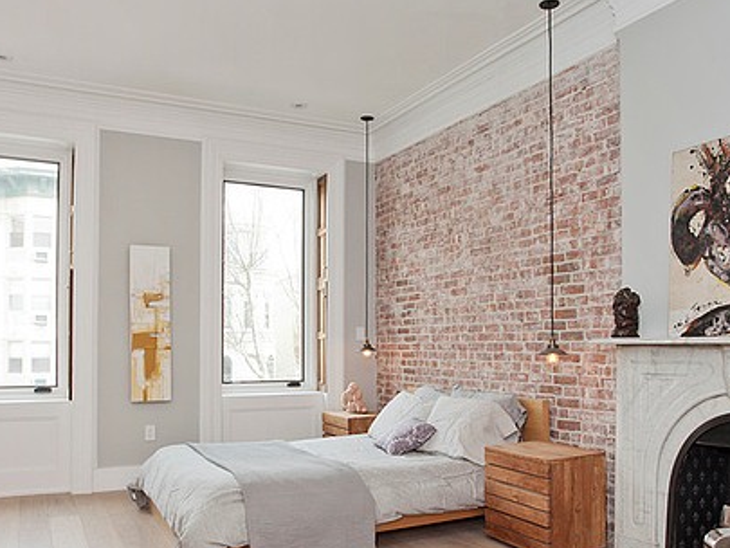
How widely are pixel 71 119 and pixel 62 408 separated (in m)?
2.26

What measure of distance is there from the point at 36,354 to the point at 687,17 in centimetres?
506

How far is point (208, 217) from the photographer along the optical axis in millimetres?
6158

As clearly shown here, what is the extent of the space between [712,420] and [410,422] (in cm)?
208

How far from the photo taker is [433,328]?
5.87 meters

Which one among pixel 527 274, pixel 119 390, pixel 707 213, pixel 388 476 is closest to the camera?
pixel 707 213

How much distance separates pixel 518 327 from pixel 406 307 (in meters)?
1.58

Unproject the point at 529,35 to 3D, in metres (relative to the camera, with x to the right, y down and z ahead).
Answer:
(1.05, -1.51, 4.68)

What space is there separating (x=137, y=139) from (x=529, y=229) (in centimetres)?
328

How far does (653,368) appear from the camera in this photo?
357 centimetres

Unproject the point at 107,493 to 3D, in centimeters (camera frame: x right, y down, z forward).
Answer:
(-203, 174, 556)

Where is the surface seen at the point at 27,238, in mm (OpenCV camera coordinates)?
(-2656, -256, 5790)

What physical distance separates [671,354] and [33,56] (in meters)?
4.58

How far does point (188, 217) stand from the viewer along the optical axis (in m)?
6.11

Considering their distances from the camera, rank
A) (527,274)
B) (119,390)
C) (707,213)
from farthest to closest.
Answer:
1. (119,390)
2. (527,274)
3. (707,213)

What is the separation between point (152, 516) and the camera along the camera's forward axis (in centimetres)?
484

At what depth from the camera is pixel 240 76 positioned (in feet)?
18.1

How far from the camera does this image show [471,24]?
4605 mm

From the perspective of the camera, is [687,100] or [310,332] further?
[310,332]

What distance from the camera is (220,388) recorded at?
6039mm

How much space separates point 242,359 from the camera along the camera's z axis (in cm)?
638

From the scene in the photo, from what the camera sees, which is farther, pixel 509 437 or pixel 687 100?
pixel 509 437

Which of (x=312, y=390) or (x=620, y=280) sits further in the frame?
(x=312, y=390)
